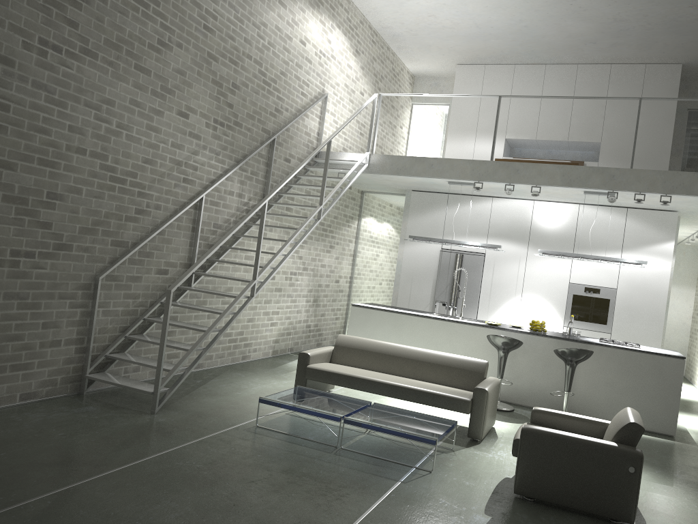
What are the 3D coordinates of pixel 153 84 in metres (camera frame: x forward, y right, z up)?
(6.19, -2.01, 1.82)

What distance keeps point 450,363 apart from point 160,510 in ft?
12.7

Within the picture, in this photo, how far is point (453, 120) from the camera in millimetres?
12647

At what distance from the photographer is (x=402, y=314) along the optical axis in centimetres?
868

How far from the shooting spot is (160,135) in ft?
20.9

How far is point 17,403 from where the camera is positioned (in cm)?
514

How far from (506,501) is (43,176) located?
454 cm

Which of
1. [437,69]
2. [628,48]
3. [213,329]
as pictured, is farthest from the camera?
[437,69]

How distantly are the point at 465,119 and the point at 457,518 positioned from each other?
32.5 feet

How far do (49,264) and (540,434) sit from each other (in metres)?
4.30

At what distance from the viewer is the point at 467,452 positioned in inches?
217

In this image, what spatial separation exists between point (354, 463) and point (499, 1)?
784cm

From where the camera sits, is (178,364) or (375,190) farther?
(375,190)

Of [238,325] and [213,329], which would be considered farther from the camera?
[238,325]

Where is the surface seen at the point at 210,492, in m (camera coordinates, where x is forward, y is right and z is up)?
(3.87, -0.88, -1.48)

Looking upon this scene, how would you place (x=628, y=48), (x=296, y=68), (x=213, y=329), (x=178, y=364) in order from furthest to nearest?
(x=628, y=48) > (x=296, y=68) > (x=213, y=329) > (x=178, y=364)

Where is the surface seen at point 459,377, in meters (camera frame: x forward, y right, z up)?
(6.58, 1.20, -1.26)

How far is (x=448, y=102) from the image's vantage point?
44.4 ft

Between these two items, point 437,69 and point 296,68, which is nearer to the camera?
point 296,68

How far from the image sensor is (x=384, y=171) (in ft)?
30.5

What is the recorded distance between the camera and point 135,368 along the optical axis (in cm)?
647

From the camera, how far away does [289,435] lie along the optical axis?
5.32 m

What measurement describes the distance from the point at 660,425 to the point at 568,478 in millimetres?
3758
